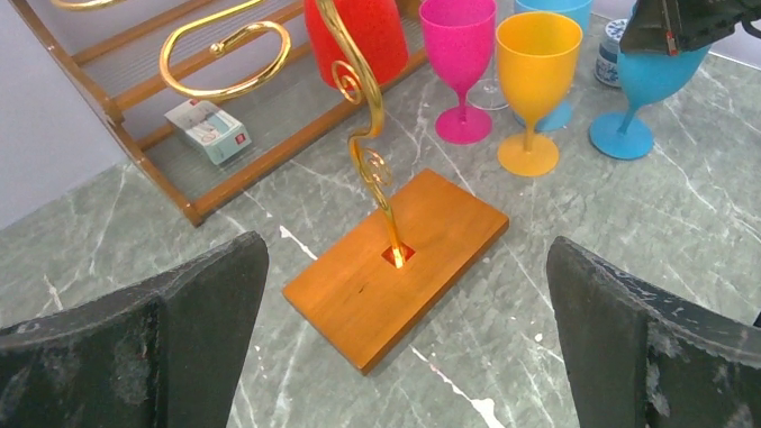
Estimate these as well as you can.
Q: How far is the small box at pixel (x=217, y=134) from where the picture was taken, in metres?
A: 0.593 metres.
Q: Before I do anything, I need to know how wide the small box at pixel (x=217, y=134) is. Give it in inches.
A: 2.3 inches.
